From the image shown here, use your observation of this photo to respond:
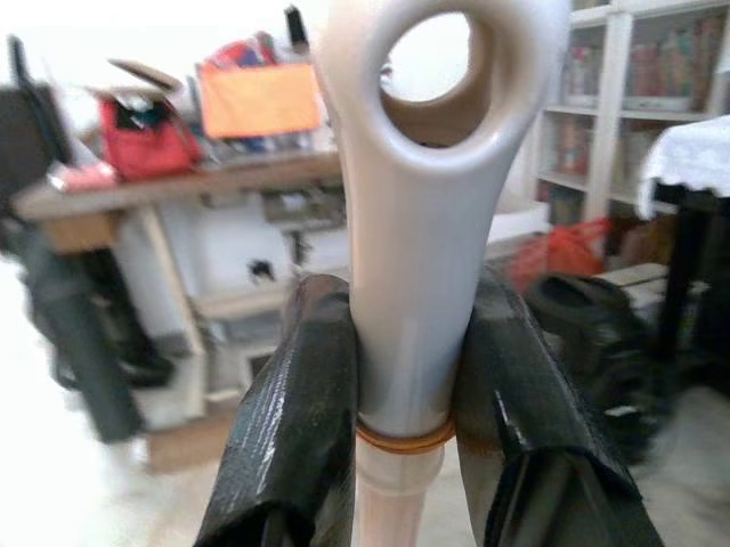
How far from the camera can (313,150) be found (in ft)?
4.10

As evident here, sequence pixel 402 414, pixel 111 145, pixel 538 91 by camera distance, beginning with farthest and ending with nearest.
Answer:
pixel 111 145, pixel 402 414, pixel 538 91

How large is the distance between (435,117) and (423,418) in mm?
54

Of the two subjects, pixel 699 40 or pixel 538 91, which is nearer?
pixel 538 91

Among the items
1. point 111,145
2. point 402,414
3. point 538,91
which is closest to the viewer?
point 538,91

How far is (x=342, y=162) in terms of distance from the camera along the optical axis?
65 millimetres

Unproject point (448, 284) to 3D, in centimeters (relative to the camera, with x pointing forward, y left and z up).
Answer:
(6.9, -1.2, -0.2)

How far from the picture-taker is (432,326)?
0.07 meters

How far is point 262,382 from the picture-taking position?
6.5 centimetres

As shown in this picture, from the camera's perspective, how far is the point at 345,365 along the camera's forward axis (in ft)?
0.22

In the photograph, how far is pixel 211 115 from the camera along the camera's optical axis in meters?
1.10

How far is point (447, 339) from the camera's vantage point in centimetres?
7.6

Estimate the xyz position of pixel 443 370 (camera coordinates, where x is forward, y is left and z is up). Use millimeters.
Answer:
(81, -13, -17)

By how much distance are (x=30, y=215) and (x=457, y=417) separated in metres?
1.17

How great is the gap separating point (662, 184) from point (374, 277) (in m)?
1.16

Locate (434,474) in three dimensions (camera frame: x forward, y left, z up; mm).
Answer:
(107, -15, -47)

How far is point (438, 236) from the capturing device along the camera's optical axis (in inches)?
2.52

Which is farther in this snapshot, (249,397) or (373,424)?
(373,424)

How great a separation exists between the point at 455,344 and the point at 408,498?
5.3 centimetres

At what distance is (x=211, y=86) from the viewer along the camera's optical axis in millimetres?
1064

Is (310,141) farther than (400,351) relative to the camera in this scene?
Yes

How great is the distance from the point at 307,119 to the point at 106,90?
1.499 ft

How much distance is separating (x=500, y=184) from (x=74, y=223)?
116.6 cm
